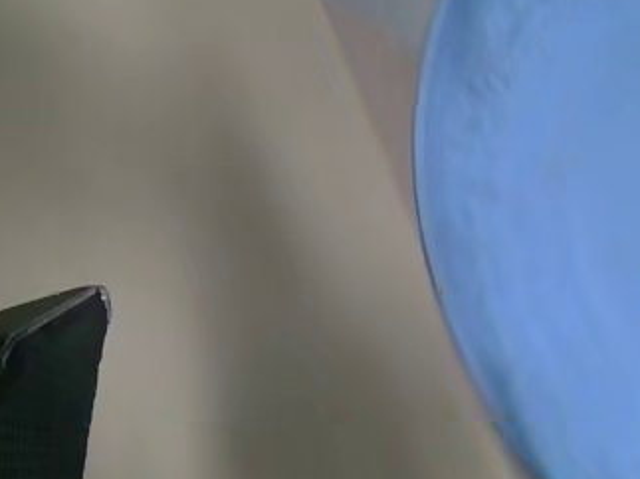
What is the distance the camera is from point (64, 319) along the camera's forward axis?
86 millimetres

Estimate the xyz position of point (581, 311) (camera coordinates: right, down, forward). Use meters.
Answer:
(0.053, 0.015, 0.160)

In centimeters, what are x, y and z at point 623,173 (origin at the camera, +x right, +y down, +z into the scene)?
(6.9, -1.5, 17.9)

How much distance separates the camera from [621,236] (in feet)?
0.564

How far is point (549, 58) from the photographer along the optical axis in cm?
18.6

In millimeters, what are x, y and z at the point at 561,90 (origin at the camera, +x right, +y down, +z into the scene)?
(56, -35, 184)

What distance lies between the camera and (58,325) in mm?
84

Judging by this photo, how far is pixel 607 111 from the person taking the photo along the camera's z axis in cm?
18.5

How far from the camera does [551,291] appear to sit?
0.160 meters

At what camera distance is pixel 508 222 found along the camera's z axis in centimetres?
16.5

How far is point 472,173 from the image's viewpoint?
16.6cm

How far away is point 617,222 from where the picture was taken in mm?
173
